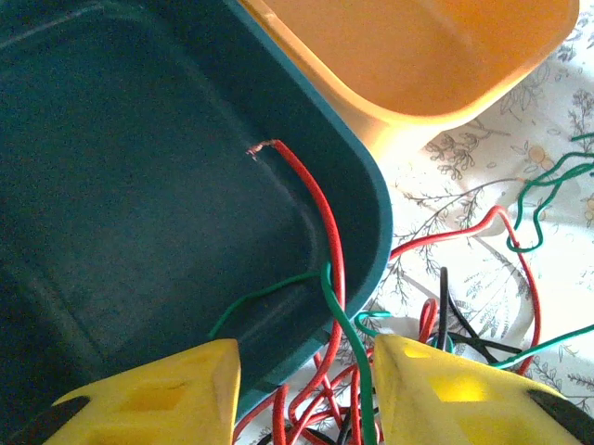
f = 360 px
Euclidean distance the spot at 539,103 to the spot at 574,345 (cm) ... 16.0
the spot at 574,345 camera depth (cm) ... 20.2
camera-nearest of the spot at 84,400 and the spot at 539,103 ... spot at 84,400
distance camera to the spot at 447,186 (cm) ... 22.0
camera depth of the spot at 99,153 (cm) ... 19.5
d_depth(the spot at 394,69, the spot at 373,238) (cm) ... 9.8
